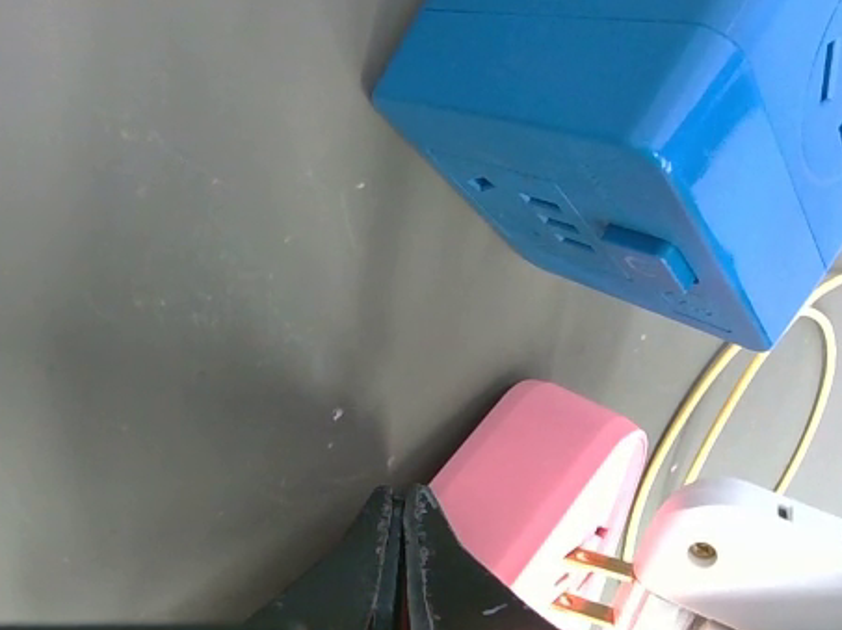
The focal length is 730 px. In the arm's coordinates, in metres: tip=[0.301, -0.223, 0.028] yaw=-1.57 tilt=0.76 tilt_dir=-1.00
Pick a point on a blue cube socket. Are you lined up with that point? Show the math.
Blue cube socket: pixel (679, 134)
Going straight down, the gripper lands at: (365, 475)
Offset right in the image ≈ 0.003 m
Offset up in the image ≈ 0.076 m
Image right, in the arm's axes = (cos(yaw), sin(yaw)) = (cos(-1.57), sin(-1.57)) = (0.001, -1.000)
Image up, in the arm's axes = (-sin(yaw), cos(yaw)) = (1.000, 0.001)
Move = offset right * image right + offset up * image up = 0.003 * (0.001, -1.000) + 0.076 * (1.000, 0.001) = (0.076, -0.003) m
New position = tip + move = (0.301, -0.223) + (0.076, -0.003) = (0.377, -0.226) m
Length of the move = sqrt(0.076^2 + (-0.003)^2) = 0.076 m
Lined up (within 0.02 m)? 0.076 >= 0.02, so no
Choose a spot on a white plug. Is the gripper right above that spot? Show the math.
White plug: pixel (753, 562)
Going straight down, the gripper lands at: (365, 475)
Offset right in the image ≈ 0.055 m
Offset up in the image ≈ -0.012 m
Image right, in the arm's axes = (cos(yaw), sin(yaw)) = (cos(-1.57), sin(-1.57)) = (0.001, -1.000)
Image up, in the arm's axes = (-sin(yaw), cos(yaw)) = (1.000, 0.001)
Move = offset right * image right + offset up * image up = 0.055 * (0.001, -1.000) + (-0.012) * (1.000, 0.001) = (-0.012, -0.055) m
New position = tip + move = (0.301, -0.223) + (-0.012, -0.055) = (0.289, -0.278) m
Length of the move = sqrt((-0.012)^2 + (-0.055)^2) = 0.056 m
Lined up (within 0.02 m)? 0.056 >= 0.02, so no
